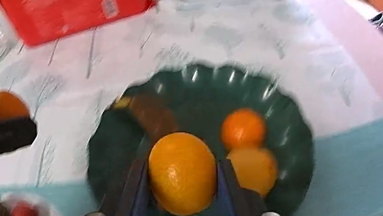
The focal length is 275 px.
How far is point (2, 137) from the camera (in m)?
0.121
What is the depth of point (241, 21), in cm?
46.0
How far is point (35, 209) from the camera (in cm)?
25.1
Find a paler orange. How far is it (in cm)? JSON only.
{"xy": [182, 173], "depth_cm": 10.4}
